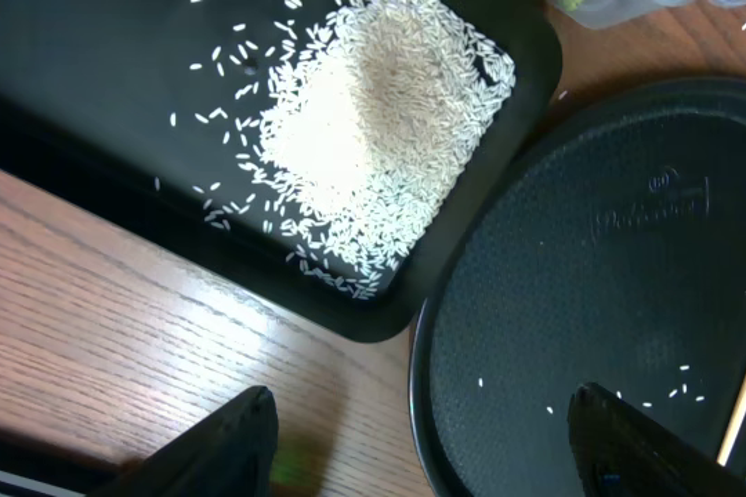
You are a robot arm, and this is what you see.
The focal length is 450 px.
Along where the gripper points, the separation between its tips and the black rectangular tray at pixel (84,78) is 6 inches.
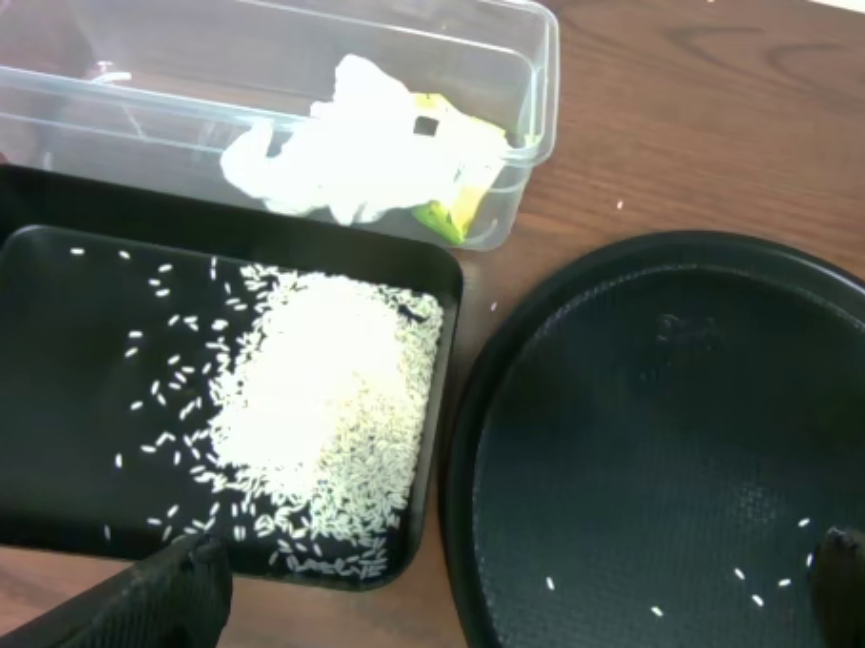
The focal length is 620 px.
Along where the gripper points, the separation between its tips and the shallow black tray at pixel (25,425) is 7 inches.
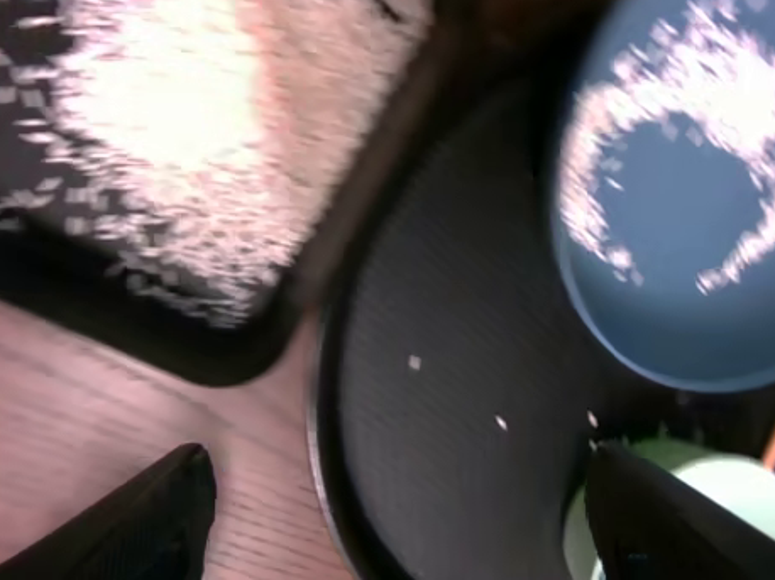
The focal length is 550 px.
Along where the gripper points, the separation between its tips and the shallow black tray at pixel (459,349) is 6 inches.
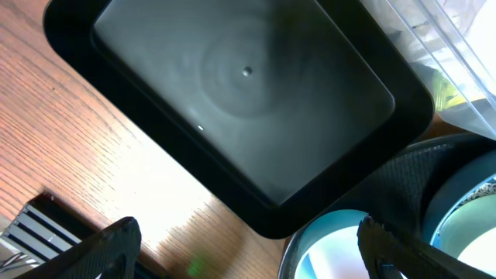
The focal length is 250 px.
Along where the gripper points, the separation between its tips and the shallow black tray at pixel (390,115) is 6 inches.
